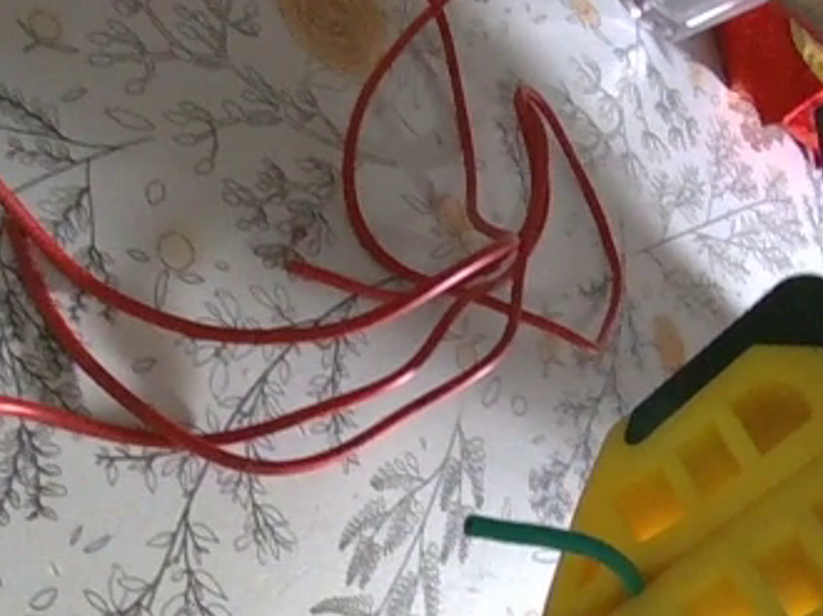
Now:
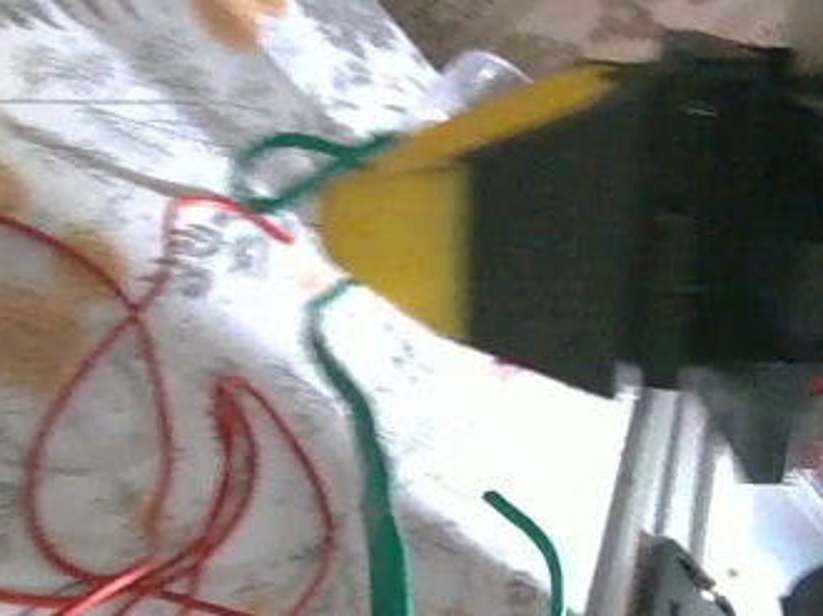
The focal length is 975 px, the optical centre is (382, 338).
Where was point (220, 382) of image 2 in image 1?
[519, 94]
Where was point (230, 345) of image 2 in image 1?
[513, 59]
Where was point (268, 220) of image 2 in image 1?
out of view
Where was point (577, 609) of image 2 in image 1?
out of view
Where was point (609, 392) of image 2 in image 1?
out of view
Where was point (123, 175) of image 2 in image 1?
out of view
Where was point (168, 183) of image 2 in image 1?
out of view
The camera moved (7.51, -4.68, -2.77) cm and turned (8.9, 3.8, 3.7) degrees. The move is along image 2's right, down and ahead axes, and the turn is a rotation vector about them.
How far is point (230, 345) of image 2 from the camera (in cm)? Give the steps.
Same point in image 1: (513, 59)
Lens distortion: small
Corrected for the turn = (513, 59) rotated by (-8.9, -3.8, -3.7) degrees = (432, 213)
Disparity in x = 432 - 230 = 202 px
Pixels from centre = 432 - 382 = 50 px
Depth = (focal length * move right - pixels from centre * move ahead) / disparity = (975 * 7.51 - 50 * (-2.77)) / 202 = (7322.25 - (-138.5)) / 202 = 7460.75 / 202 = 36.9 cm
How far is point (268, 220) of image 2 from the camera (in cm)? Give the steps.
Same point in image 1: out of view, so can't triangulate
Estimated depth ~ 41.3 cm
